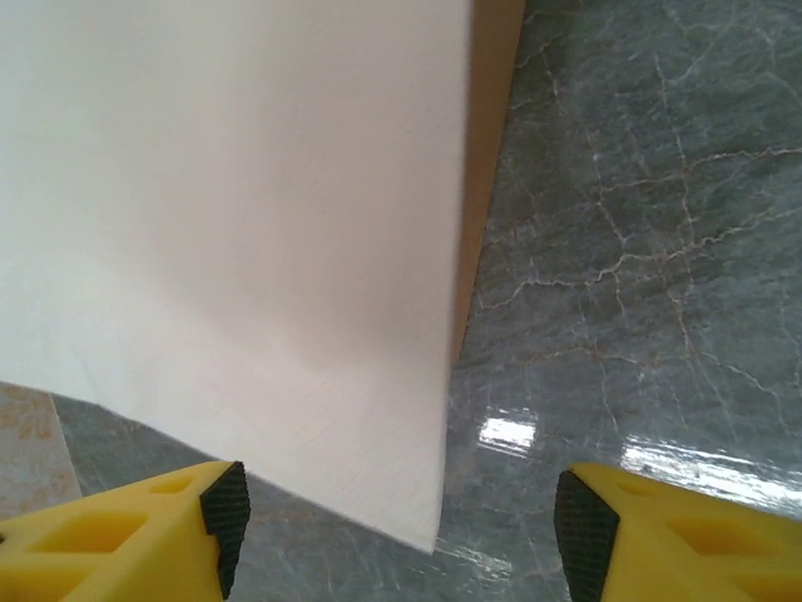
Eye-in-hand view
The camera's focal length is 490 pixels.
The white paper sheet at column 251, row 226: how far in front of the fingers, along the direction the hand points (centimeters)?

2.9 cm from the fingertips.

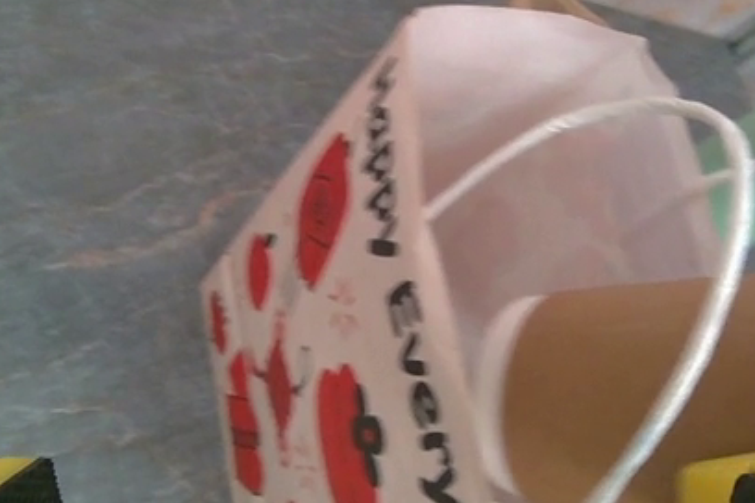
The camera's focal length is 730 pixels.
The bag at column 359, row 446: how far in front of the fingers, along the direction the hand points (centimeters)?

11.1 cm from the fingertips.

